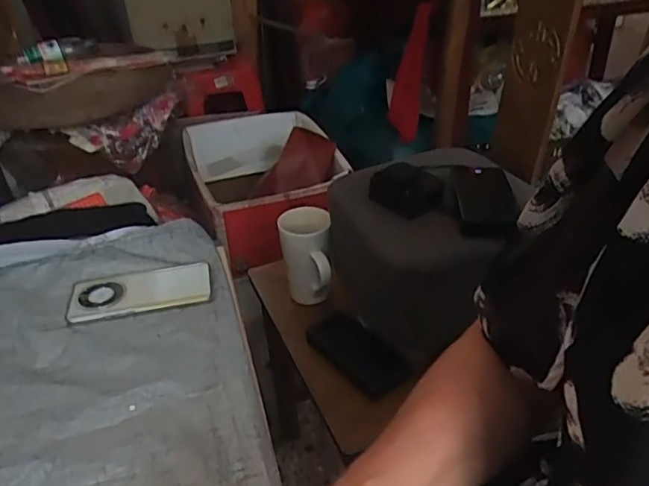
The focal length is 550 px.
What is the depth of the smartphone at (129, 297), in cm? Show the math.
Edges: (68, 304), (210, 280)
Actual span parallel to the image plane ≈ 17.4 cm
Apparent span = √((210 - 68)² + (304 - 280)²) = 144 px
Depth = focal length · actual span / apparent span = 550 · 17.4 / 144 = 66.5 cm
